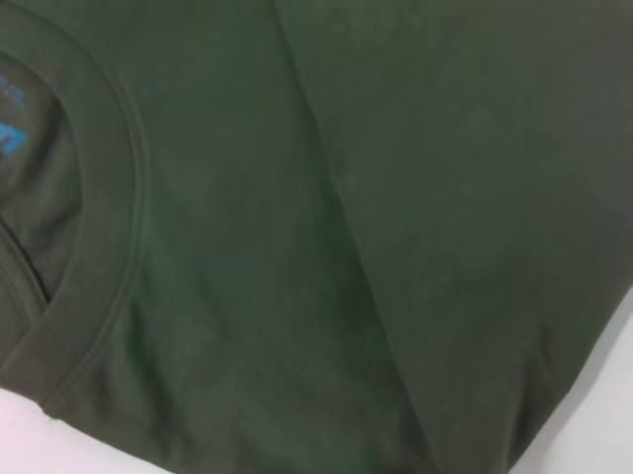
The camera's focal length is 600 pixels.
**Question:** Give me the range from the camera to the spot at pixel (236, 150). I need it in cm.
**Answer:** 23.3

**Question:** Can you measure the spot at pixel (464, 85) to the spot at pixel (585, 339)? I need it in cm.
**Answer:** 10.2

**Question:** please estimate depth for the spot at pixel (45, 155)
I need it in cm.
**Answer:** 23.9

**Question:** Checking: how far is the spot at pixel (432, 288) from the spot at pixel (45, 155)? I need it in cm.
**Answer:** 15.9

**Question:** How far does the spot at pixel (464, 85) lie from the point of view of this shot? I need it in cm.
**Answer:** 22.8

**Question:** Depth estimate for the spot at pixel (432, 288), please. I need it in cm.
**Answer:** 21.8

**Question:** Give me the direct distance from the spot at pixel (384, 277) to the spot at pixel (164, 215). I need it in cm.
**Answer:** 8.7

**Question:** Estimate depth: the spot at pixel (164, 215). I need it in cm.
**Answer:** 23.1

